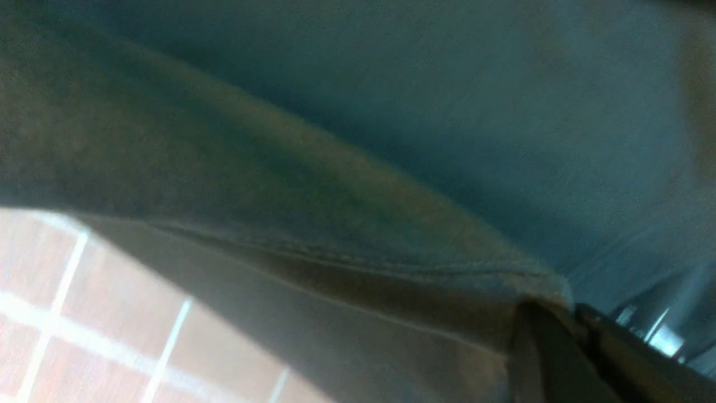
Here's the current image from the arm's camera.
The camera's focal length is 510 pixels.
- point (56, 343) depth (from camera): 19.8 cm
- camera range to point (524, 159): 19.1 cm
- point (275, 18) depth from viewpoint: 18.2 cm
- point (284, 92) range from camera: 18.5 cm
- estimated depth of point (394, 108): 18.8 cm
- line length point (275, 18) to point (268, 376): 13.5 cm
